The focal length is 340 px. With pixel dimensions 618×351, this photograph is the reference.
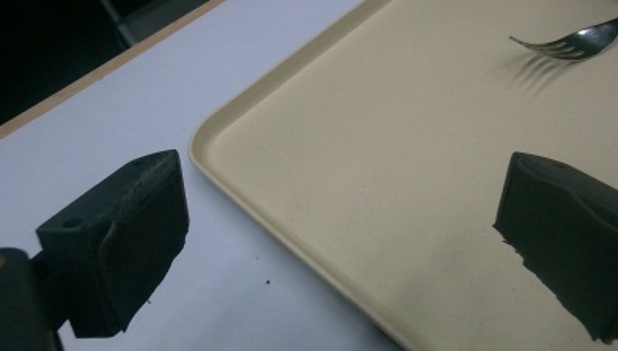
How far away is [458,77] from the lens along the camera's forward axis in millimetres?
213

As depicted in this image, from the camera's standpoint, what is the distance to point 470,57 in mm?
223

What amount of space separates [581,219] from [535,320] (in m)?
0.074

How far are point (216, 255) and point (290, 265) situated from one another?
0.136 feet

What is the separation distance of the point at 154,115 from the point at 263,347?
220mm

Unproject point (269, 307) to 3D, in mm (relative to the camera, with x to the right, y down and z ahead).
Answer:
(-17, 58, 149)

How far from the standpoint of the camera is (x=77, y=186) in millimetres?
250

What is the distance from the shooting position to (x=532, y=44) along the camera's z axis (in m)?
0.208

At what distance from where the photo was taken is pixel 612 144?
0.506 feet

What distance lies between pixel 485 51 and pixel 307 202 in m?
0.159

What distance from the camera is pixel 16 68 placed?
1.299 m

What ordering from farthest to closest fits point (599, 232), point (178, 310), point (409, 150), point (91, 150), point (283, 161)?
point (91, 150) > point (283, 161) > point (409, 150) > point (178, 310) > point (599, 232)

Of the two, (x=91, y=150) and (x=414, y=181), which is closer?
(x=414, y=181)

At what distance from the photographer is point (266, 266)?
0.533 feet

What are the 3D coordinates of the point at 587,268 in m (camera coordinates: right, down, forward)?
(0.053, 0.018, 0.063)

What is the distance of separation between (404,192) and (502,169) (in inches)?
1.87

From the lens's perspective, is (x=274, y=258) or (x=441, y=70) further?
(x=441, y=70)

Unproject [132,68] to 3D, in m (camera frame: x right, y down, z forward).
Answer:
(-0.188, -0.114, 0.369)

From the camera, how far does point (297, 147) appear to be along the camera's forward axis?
21.0 centimetres

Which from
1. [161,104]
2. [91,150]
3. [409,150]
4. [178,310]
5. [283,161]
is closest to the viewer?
[178,310]

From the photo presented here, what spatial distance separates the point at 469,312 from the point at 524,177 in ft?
0.227

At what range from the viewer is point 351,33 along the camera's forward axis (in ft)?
0.921

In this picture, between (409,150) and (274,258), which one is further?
(409,150)
